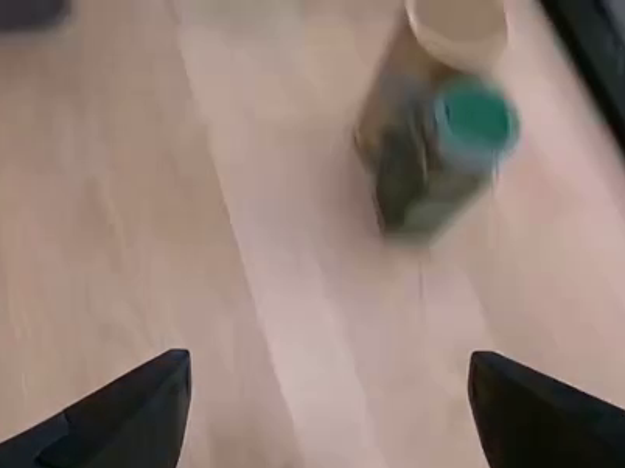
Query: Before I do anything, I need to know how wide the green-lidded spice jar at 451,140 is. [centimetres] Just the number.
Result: 6.4
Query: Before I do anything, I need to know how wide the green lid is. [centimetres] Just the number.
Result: 4.1
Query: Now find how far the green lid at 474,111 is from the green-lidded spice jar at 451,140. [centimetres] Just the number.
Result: 2.0
